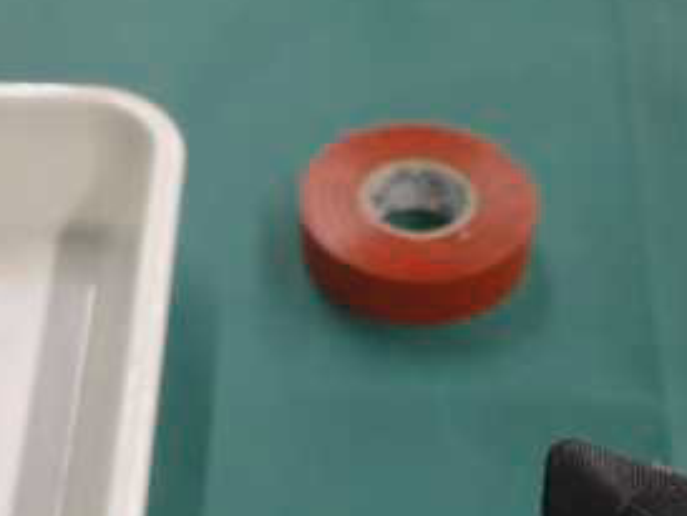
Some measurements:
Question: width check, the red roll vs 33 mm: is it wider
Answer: Yes

